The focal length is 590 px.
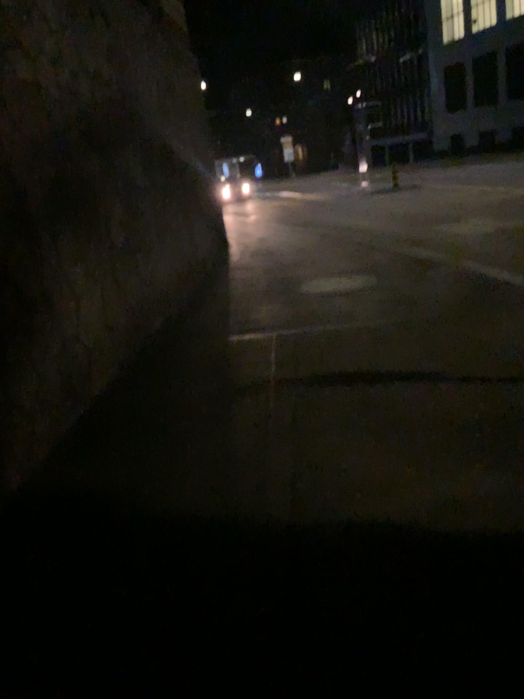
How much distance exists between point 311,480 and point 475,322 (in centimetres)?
253

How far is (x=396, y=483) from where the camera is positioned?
8.94 ft

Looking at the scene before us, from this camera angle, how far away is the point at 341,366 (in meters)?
4.39

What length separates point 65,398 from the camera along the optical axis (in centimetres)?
384

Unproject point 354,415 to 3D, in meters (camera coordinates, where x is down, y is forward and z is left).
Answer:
(0.44, 3.51, -0.56)

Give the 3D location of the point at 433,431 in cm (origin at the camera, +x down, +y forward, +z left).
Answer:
(49, 319, -94)

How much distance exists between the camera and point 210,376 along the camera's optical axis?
438 centimetres

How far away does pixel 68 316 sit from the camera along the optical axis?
13.4 ft

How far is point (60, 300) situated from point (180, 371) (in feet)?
3.51

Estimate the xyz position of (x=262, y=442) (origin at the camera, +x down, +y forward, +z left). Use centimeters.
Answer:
(56, 327, -1)

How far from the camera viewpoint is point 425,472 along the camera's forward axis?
2.79 m

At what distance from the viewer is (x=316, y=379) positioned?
417cm

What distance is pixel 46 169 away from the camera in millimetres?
4031

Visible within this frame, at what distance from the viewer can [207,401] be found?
3.94m
